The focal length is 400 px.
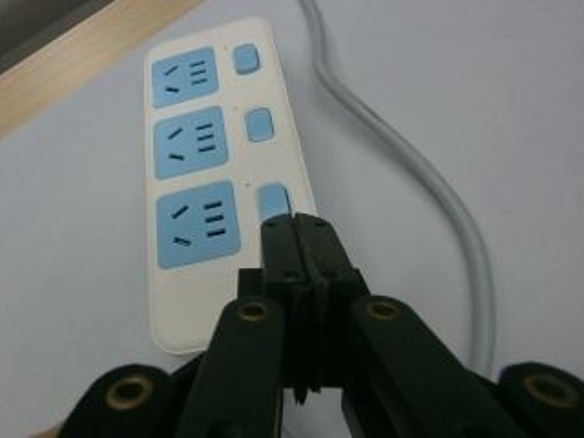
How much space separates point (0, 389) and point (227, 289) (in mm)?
123

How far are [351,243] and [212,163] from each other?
0.071 m

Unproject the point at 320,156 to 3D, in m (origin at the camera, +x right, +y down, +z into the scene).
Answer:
(0.014, -0.032, 0.202)

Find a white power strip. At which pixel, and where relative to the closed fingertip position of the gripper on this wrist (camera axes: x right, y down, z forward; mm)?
(196, 274), offset (-38, 15, 37)

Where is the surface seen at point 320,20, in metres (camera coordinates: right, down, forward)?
(0.017, -0.119, 0.238)

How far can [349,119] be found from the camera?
20.9cm

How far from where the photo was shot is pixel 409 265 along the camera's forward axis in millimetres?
173

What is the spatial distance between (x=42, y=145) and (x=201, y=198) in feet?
0.452

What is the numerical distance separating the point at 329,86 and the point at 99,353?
170 millimetres

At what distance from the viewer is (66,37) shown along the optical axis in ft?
1.018

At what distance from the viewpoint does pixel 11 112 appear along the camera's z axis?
0.280 m

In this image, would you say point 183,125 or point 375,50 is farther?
point 375,50

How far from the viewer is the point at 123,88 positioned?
0.242 metres

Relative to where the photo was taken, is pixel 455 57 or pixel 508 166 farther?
pixel 455 57

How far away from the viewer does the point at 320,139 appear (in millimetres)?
206

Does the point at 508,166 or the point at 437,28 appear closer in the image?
the point at 508,166

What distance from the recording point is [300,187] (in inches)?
6.35

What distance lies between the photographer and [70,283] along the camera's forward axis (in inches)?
7.39
